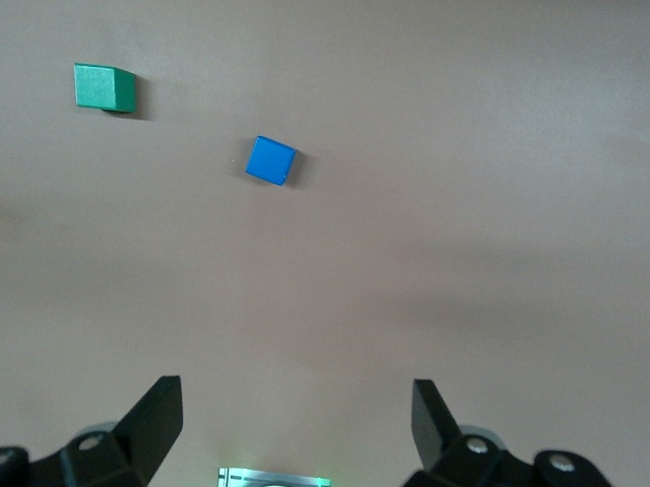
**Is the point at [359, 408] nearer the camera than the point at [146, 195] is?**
nope

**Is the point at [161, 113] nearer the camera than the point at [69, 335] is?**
yep

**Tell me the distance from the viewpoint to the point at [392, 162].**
54.7cm

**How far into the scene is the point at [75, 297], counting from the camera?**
59.6cm

